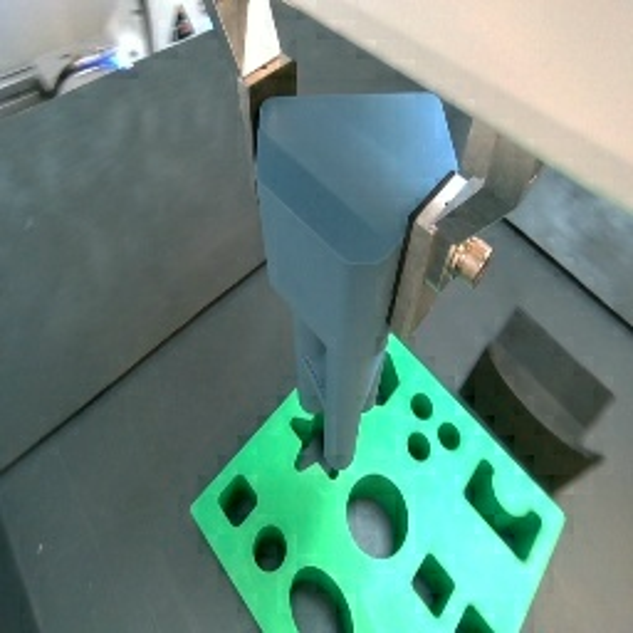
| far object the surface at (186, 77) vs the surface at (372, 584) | the surface at (186, 77) |
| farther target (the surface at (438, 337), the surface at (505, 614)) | the surface at (438, 337) |
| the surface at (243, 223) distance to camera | 50.7 cm |
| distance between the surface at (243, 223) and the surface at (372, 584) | 35.1 cm |
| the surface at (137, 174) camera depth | 55.0 cm |
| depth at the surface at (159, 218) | 51.1 cm |
